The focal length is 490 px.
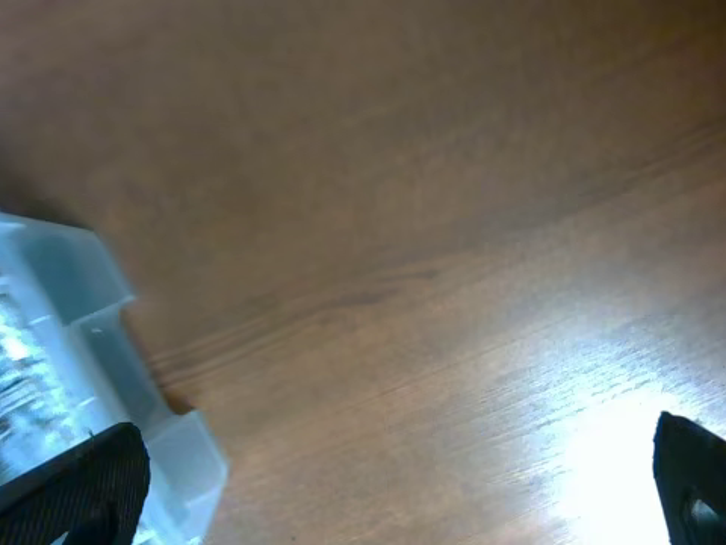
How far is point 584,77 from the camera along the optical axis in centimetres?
38.1

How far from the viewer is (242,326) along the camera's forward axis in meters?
0.402

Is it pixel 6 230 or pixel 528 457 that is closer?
pixel 6 230

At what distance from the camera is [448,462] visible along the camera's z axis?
0.408 m

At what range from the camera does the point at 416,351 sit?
0.401 metres

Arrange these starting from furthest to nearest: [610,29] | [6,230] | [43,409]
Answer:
[610,29]
[43,409]
[6,230]

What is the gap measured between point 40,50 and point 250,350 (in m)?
0.287

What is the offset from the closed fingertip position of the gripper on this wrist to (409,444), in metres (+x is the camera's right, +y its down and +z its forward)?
(0.036, 0.108, 0.313)

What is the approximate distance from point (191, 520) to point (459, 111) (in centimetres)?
36.9

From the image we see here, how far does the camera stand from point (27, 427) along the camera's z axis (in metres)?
0.307

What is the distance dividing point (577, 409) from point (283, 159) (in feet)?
1.036

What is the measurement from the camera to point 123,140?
392mm

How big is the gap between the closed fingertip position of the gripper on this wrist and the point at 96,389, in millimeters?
241

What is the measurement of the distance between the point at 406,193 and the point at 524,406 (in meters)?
0.201

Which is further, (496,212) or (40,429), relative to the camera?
(496,212)

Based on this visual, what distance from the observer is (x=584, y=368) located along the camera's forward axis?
15.71 inches

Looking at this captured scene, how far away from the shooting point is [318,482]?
0.412 m

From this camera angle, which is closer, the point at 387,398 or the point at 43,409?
the point at 43,409

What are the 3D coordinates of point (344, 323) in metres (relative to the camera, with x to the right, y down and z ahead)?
(-0.015, 0.041, 0.400)

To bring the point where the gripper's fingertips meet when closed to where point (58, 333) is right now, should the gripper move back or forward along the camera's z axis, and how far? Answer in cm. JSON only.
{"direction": "forward", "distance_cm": 17.7}

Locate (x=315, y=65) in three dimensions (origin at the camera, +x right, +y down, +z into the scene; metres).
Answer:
(-0.037, -0.162, 0.385)

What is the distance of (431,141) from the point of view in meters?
0.387

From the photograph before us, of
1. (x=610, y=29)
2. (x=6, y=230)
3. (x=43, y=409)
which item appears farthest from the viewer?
(x=610, y=29)

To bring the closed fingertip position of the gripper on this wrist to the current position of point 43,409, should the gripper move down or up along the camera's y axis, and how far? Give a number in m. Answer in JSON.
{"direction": "down", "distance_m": 0.048}

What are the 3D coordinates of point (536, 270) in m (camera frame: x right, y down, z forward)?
(0.141, -0.002, 0.394)

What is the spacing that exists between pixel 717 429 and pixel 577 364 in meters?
0.135

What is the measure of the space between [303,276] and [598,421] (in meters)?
0.273
